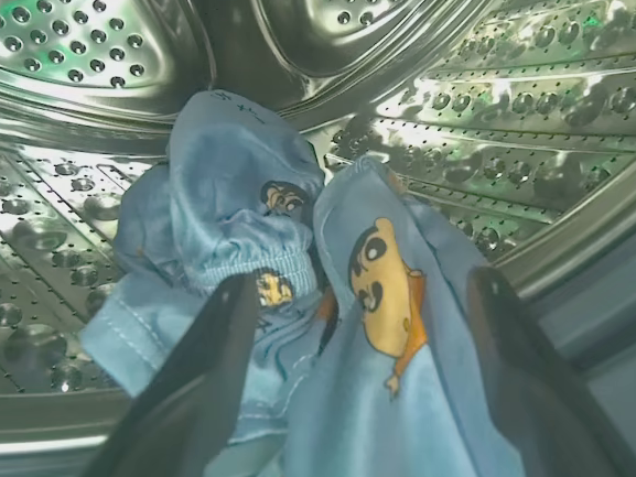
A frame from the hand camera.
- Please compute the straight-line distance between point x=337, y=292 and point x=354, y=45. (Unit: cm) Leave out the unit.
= 29.6
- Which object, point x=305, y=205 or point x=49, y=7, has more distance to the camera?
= point x=49, y=7
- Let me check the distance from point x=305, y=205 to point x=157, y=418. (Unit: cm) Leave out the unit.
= 11.2
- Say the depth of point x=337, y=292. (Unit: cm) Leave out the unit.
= 14.5
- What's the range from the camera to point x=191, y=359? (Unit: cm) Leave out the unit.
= 8.7
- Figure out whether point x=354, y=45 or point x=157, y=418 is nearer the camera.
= point x=157, y=418
